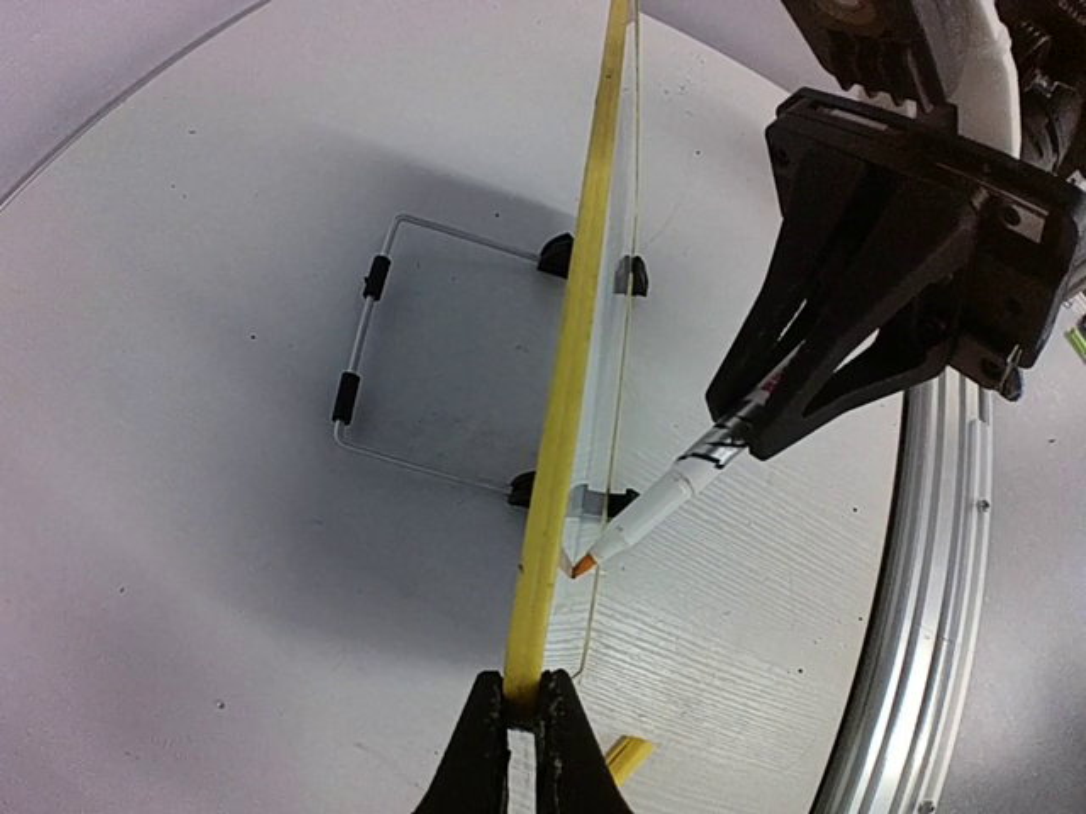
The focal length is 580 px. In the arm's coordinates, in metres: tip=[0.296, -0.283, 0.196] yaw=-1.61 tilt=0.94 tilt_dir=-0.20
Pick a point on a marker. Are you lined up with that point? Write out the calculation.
Marker: pixel (679, 484)
Spot straight below the gripper: (448, 676)
Error right in the picture ≈ 0.039 m
Error up in the picture ≈ 0.046 m
Picture right, in the arm's axes = (cos(yaw), sin(yaw)) = (cos(-1.61), sin(-1.61)) = (-0.039, -0.999)
Picture up, in the arm's axes = (-sin(yaw), cos(yaw)) = (0.999, -0.039)
Move = error right · picture right + error up · picture up = 0.039 · (-0.039, -0.999) + 0.046 · (0.999, -0.039) = (0.044, -0.041) m
New position = tip + move = (0.296, -0.283) + (0.044, -0.041) = (0.340, -0.324) m
Length of the move = √(0.044² + (-0.041)²) = 0.060 m
Lined up (within 0.02 m)? 0.060 ≥ 0.02, so no
